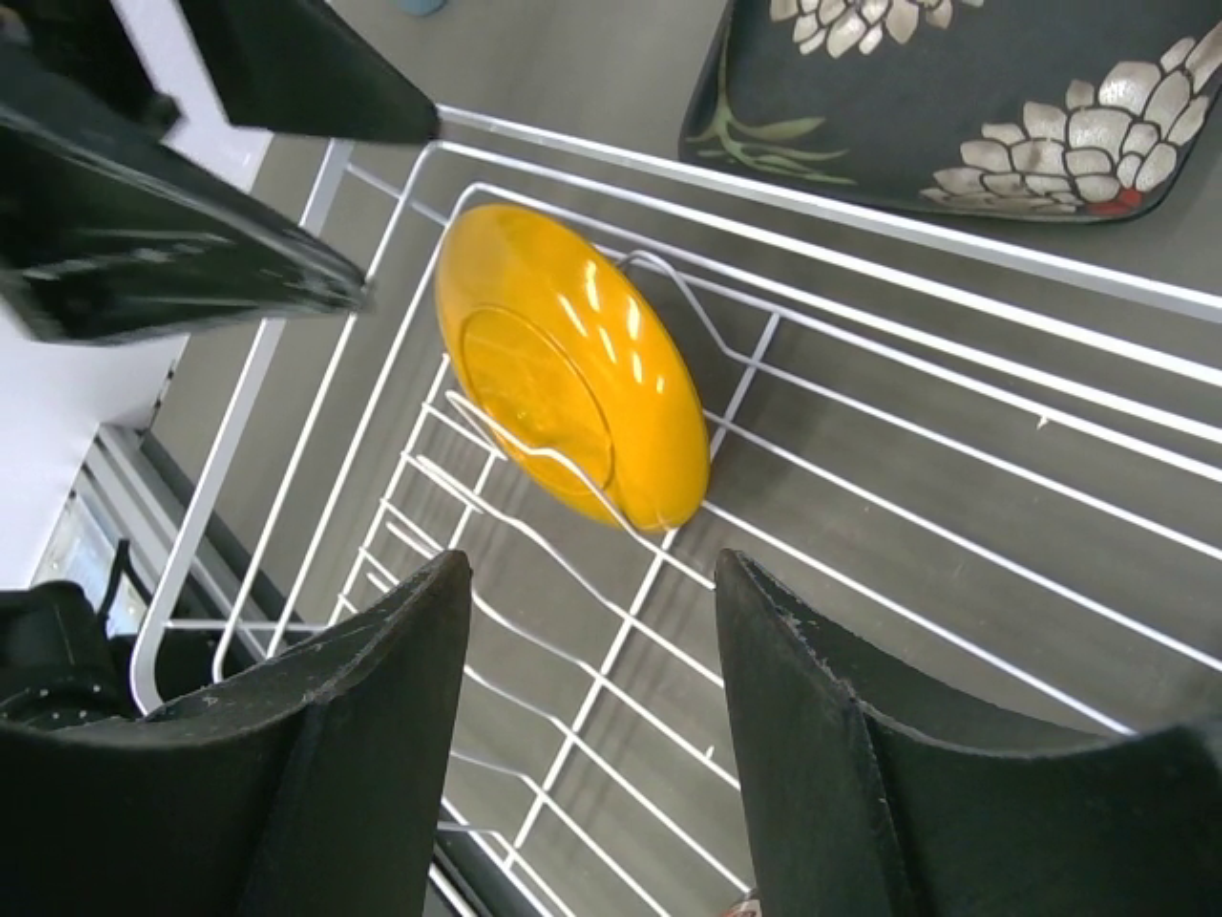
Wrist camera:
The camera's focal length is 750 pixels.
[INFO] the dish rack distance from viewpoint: 27.8 centimetres
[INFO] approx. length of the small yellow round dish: 13.7 centimetres
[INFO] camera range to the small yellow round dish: 26.4 centimetres
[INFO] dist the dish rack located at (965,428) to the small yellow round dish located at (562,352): 15.2 centimetres
